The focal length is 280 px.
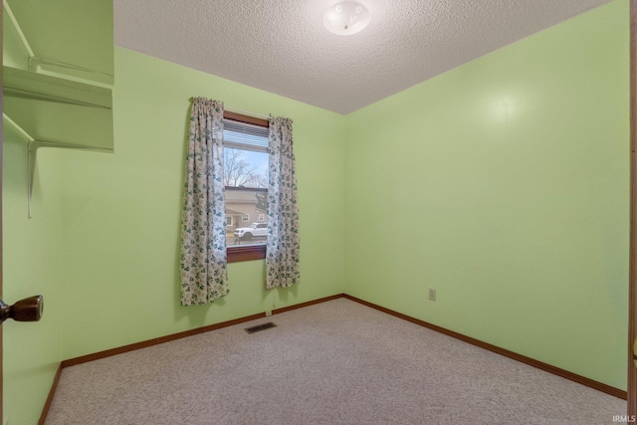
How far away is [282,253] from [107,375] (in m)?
1.78

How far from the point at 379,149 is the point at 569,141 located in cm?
177

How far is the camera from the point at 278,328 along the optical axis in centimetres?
282

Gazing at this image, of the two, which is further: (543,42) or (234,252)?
(234,252)

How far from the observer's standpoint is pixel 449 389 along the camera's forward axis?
1860 millimetres

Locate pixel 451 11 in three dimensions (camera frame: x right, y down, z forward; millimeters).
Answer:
(930, -1407, 1925)

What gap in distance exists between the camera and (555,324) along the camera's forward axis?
203 centimetres

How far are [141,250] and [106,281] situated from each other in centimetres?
34

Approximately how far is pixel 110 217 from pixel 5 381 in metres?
1.45

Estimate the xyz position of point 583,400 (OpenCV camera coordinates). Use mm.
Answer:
(1689, 1198, 1751)

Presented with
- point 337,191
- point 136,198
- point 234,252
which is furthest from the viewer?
point 337,191

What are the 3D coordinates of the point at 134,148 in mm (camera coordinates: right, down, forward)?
(-1581, -548, 2367)

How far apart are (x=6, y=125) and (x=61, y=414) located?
1.65m

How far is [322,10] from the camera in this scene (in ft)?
6.26

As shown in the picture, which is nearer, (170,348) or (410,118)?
(170,348)

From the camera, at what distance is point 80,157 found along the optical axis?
7.06 ft

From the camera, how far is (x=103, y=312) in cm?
224

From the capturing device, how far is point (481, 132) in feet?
8.03

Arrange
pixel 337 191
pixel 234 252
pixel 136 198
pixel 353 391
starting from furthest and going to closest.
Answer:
1. pixel 337 191
2. pixel 234 252
3. pixel 136 198
4. pixel 353 391

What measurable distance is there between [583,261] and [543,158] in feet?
2.57

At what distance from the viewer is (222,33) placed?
2.15 metres

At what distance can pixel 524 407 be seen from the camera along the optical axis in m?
1.70

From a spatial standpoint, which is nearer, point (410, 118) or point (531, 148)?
point (531, 148)
